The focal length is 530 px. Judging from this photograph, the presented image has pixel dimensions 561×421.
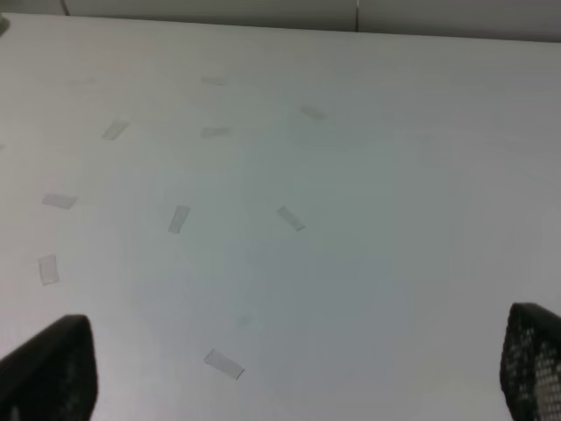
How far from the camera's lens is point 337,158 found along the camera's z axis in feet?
1.526

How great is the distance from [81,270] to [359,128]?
27.2 centimetres

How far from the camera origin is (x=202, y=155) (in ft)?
1.600

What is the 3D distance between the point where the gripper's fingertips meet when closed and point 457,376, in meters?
0.226

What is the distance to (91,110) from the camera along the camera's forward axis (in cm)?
54.3

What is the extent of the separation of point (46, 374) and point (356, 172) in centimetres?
37.1

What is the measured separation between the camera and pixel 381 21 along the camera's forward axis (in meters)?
0.661

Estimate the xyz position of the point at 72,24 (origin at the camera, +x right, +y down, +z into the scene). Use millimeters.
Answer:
(-262, -240, 678)

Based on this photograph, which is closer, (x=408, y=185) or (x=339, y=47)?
(x=408, y=185)

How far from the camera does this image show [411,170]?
44.0cm

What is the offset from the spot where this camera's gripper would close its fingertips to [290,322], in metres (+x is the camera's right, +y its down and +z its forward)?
(0.003, 0.040, 0.225)

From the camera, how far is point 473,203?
0.409m

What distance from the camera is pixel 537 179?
16.68 inches

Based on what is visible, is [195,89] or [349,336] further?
[195,89]

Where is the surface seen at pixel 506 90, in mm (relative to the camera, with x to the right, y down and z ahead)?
(220, -118, 516)

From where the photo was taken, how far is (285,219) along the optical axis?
1.353 ft

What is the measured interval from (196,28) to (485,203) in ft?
1.362

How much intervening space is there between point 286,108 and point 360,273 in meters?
0.226

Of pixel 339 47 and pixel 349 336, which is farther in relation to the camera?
pixel 339 47

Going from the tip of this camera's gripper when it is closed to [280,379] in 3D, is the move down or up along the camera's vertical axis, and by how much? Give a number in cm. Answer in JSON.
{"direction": "down", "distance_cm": 6.9}

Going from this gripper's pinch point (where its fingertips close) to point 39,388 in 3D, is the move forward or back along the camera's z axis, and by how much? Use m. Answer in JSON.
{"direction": "back", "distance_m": 0.026}

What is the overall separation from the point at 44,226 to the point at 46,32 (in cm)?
35.8

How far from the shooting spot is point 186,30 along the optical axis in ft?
2.114

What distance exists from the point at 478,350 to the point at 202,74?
15.90 inches

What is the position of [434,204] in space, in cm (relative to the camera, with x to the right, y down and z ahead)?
(12.0, -0.7, 41.0)
